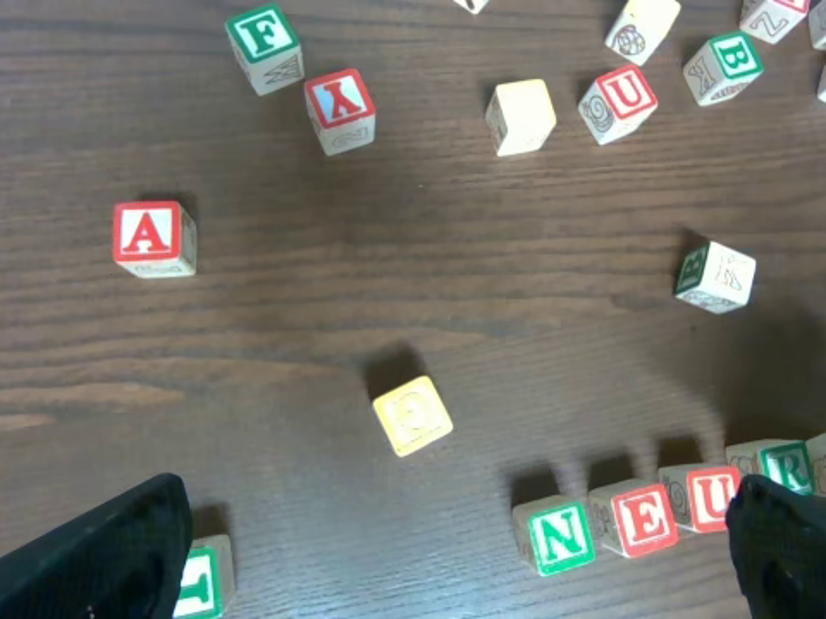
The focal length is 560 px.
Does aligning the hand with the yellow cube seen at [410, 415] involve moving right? Nope.
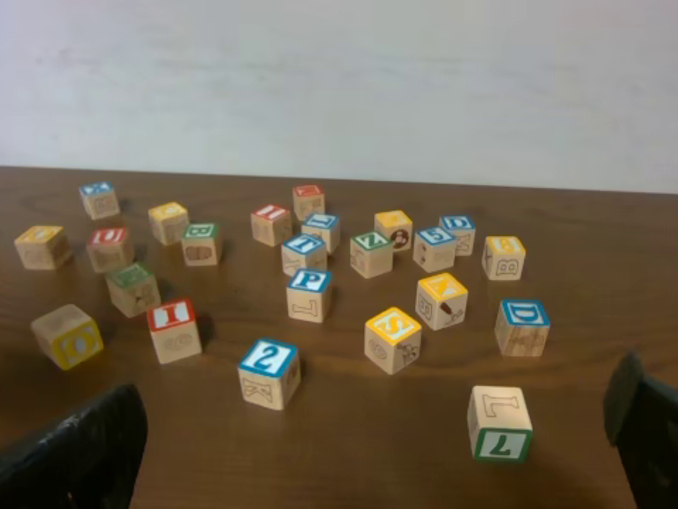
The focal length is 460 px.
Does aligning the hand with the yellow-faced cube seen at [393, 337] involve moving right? Yep.
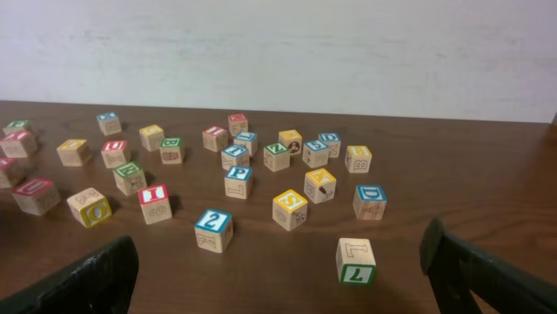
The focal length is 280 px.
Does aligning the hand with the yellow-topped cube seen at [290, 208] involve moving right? Yep.
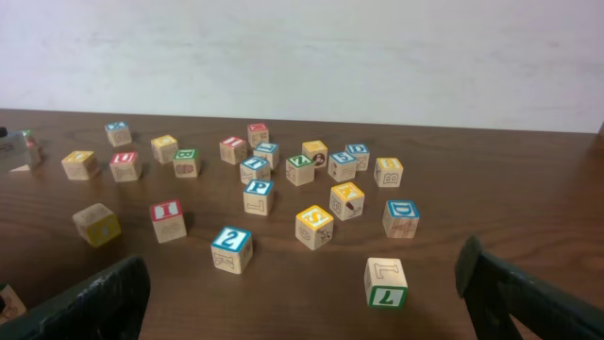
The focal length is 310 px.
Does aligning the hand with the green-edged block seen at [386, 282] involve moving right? Yep.
